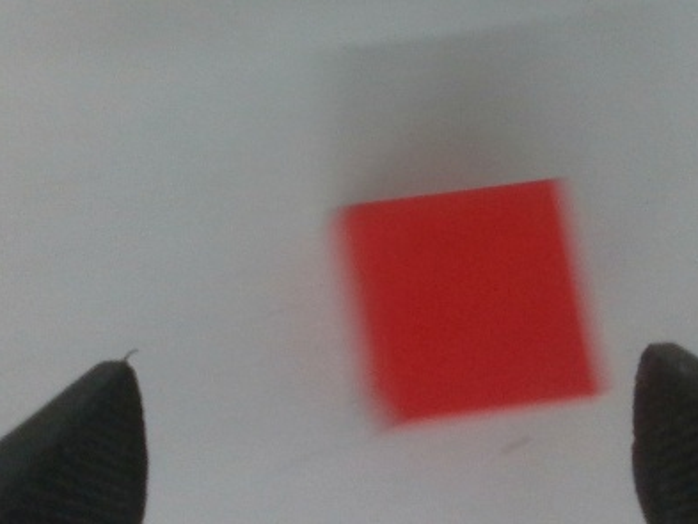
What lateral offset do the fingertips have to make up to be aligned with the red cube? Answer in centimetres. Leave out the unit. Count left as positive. -1.9
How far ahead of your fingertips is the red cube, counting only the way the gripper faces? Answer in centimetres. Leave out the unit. 6.5
